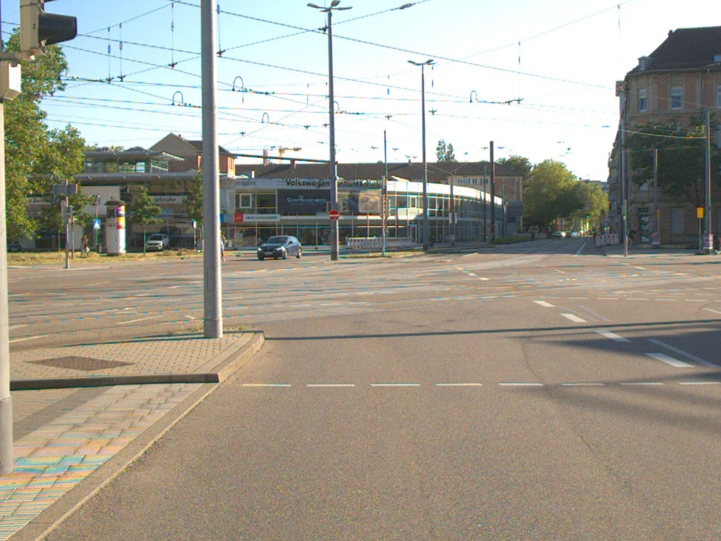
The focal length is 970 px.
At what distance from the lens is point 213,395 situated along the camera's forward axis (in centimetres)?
947

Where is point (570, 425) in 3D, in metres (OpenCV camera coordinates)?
(1.79, 1.25, 8.29)

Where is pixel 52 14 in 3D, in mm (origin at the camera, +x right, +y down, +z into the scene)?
(-1992, -1581, 6310)

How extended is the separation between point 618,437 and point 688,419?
112 centimetres

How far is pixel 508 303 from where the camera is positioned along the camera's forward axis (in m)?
21.3

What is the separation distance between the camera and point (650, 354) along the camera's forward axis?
13531 mm

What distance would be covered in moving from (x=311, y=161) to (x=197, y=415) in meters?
47.3

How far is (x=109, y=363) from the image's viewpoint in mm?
11097

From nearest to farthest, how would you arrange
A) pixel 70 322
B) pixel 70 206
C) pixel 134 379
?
1. pixel 134 379
2. pixel 70 322
3. pixel 70 206

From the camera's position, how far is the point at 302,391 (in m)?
9.84

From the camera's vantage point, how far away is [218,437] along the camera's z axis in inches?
299

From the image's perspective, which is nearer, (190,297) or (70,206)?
(190,297)

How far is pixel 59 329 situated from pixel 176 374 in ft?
23.0

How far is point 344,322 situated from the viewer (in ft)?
56.9

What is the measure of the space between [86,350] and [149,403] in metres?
3.52

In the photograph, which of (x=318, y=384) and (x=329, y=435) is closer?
(x=329, y=435)

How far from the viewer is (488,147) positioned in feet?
160

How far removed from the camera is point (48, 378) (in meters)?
10.3

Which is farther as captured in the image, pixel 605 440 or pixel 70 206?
pixel 70 206

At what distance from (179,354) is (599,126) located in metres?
31.7

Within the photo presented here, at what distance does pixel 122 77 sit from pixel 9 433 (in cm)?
2036

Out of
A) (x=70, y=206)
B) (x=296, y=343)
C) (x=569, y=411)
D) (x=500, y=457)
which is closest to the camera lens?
(x=500, y=457)

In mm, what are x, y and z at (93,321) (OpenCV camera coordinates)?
(-4816, 877, 17769)
